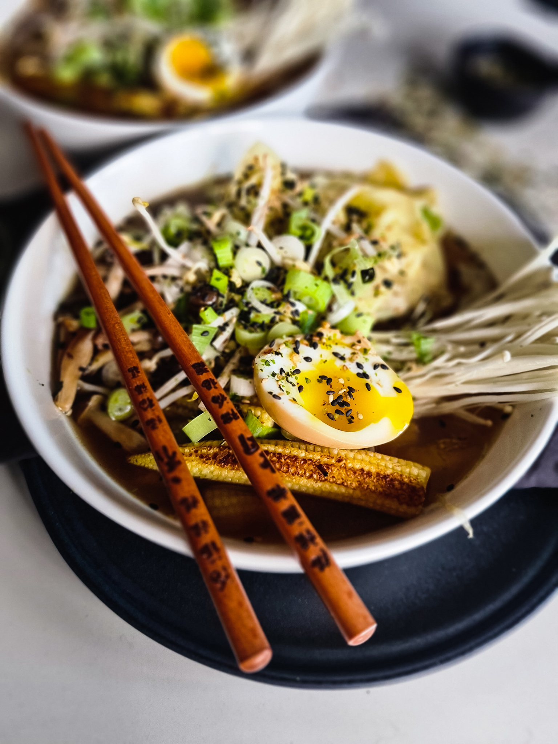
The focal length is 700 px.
Give me the depth of the spot at <523, 388>. Answer in centimeters.
=> 25.3 centimetres.
How far is the charred baby corn at <318, 473> from me, looking through this camera in centimeters?
=> 24.2 centimetres.
Find the distance between the pair of wooden chopsticks and the camera. Answer in centimeters.
=> 22.1 centimetres.
The sliced green onion at <308, 289> is how far from the wooden chopstick at <167, 452> in centimeters?
=> 8.8 centimetres.
Not the pixel distance, the real one: how far is the charred baby corn at <318, 473> from the soft-boiled egg half at <331, 391> in centimeters?
=> 2.9 centimetres.
So how far away from us is the sliced green onion at <308, 289> in this picture in centimeters?
=> 26.5 centimetres.
Depth-wise, which is further back, the spot at <0, 213> or the soft-boiled egg half at <331, 391>?
=> The spot at <0, 213>.
